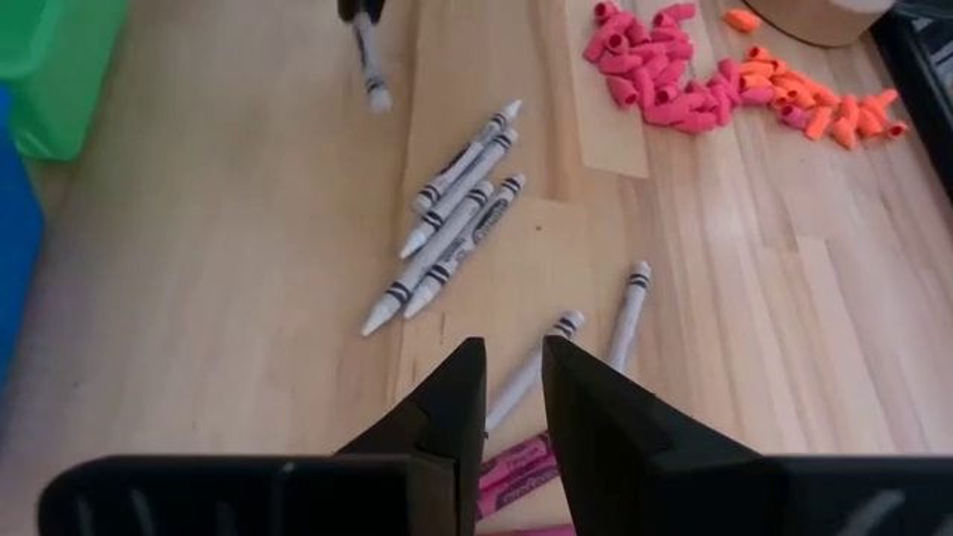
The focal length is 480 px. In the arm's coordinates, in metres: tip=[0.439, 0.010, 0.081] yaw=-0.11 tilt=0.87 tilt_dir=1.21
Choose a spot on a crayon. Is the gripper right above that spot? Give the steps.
Crayon: pixel (432, 192)
Where the gripper would land: (439, 420)
Error right in the picture ≈ -0.009 m
Error up in the picture ≈ 0.098 m
Picture right, in the arm's axes = (cos(yaw), sin(yaw)) = (cos(-0.11), sin(-0.11)) = (0.994, -0.110)
Picture up, in the arm's axes = (-sin(yaw), cos(yaw)) = (0.110, 0.994)
Move = error right × picture right + error up × picture up = -0.009 × (0.994, -0.110) + 0.098 × (0.110, 0.994) = (0.002, 0.098) m
Goal = tip + move = (0.439, 0.010) + (0.002, 0.098) = (0.441, 0.108) m
Length of the move = √(0.002² + 0.098²) = 0.098 m
Lined up (within 0.02 m)? 0.098 ≥ 0.02, so no
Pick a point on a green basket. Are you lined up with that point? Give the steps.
Green basket: pixel (57, 32)
Where the gripper would land: (439, 420)
Error right in the picture ≈ -0.133 m
Error up in the picture ≈ 0.097 m
Picture right, in the arm's axes = (cos(yaw), sin(yaw)) = (cos(-0.11), sin(-0.11)) = (0.994, -0.110)
Picture up, in the arm's axes = (-sin(yaw), cos(yaw)) = (0.110, 0.994)
Move = error right × picture right + error up × picture up = -0.133 × (0.994, -0.110) + 0.097 × (0.110, 0.994) = (-0.122, 0.111) m
Goal = tip + move = (0.439, 0.010) + (-0.122, 0.111) = (0.317, 0.121) m
Length of the move = √((-0.122)² + 0.111²) = 0.165 m
Lined up (within 0.02 m)? 0.165 ≥ 0.02, so no
